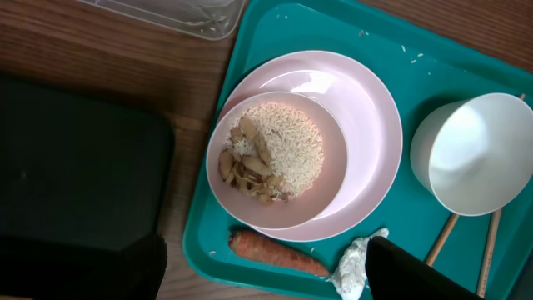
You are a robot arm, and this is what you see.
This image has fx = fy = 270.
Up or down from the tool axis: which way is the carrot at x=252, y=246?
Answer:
Go down.
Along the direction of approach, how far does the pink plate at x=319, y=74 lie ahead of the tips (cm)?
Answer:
About 19.3cm.
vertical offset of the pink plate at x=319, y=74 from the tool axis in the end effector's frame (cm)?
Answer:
Move the gripper 2.4cm up.
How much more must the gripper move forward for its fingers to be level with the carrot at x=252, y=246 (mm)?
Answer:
Approx. 127mm.
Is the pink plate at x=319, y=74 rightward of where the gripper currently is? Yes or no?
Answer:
Yes
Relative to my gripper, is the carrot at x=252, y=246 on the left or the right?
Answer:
From what I can see, left.
